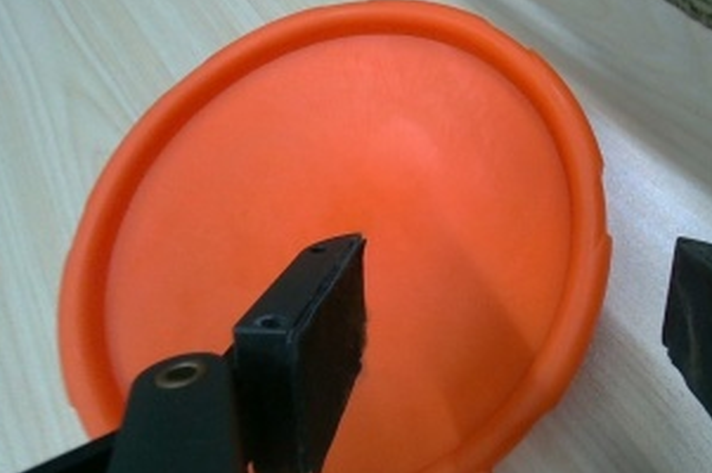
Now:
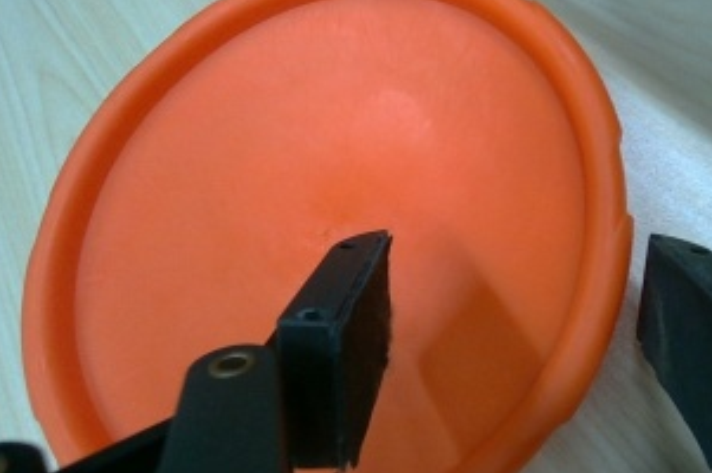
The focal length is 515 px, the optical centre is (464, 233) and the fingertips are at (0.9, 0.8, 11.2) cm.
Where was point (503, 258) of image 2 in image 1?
[500, 269]
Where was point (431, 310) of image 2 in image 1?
[433, 314]
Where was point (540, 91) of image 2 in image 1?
[534, 126]
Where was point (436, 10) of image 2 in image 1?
[443, 52]
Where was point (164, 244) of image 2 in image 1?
[189, 251]
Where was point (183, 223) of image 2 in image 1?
[207, 232]
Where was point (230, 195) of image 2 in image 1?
[251, 207]
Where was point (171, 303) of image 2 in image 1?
[195, 304]
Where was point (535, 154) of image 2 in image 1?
[529, 181]
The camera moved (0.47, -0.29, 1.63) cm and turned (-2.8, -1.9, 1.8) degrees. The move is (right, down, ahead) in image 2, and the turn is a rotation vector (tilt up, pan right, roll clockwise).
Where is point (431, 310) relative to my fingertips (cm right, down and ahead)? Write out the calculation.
Match in image 1: (433, 314)
Lens distortion: small
Without the rotation = (433, 314) rotated by (2.8, 1.9, -1.8) degrees = (452, 289)
Parallax in x = 452 − 431 = 21 px
Pixels from centre = 452 − 464 = -12 px
Depth = (focal length × move right − pixels from centre × move ahead) / parallax = (515 × 0.47 − (-12) × 1.63) / 21 = (242.05 − (-19.56)) / 21 = 261.61 / 21 = 12.5 cm
Right of the camera = (x − centre x) × depth / focal length = (431 − 464) × 12.5 / 515 = -0.8 cm
Down from the camera = (y − centre y) × depth / focal length = (310 − 233) × 12.5 / 515 = 1.9 cm
Offset = (right, down, depth) − fingertips = (-0.8, 1.9, 12.5) − (0.9, 0.8, 11.2) = (-1.7, 1.1, 1.3) cm
Would the fingertips close on that exact spot? maybe
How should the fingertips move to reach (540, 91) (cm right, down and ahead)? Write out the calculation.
Match in image 1: (534, 126)
Lens distortion: small
Without the rotation = (534, 126) rotated by (2.8, 1.9, -1.8) degrees = (549, 96)
Parallax in x = 549 − 540 = 9 px, too small to triangulate
Depth ≈ 12.3 cm
Right of the camera = (x − centre x) × depth / focal length = (540 − 464) × 12.3 / 515 = 1.8 cm
Down from the camera = (y − centre y) × depth / focal length = (91 − 233) × 12.3 / 515 = -3.4 cm
Offset = (right, down, depth) − fingertips = (1.8, -3.4, 12.3) − (0.9, 0.8, 11.2) = (0.9, -4.2, 1.1) cm
Would the fingertips close on that exact spot? no
